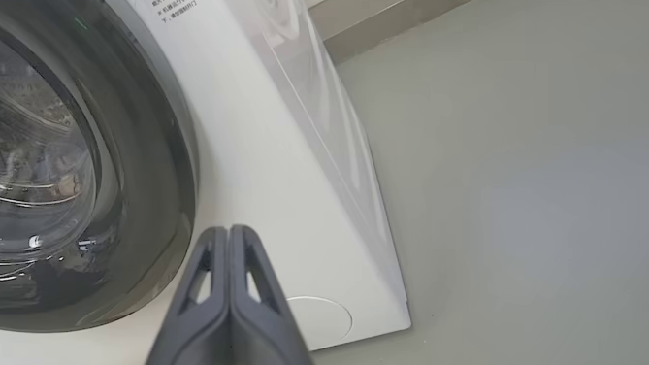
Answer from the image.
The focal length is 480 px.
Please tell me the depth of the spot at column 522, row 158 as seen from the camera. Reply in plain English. It's 27.6 inches away.
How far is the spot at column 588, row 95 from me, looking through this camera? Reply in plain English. Somewhere near 29.0 inches.
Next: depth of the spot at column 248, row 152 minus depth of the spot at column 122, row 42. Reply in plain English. Something like 4.0 inches.
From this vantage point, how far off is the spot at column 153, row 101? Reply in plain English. The spot at column 153, row 101 sits about 12.1 inches away.
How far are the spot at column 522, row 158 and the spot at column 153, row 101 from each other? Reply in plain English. Around 21.4 inches.
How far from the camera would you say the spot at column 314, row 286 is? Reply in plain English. It's roughly 19.4 inches from the lens.
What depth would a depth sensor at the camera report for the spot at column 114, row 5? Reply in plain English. It's roughly 11.0 inches from the lens.
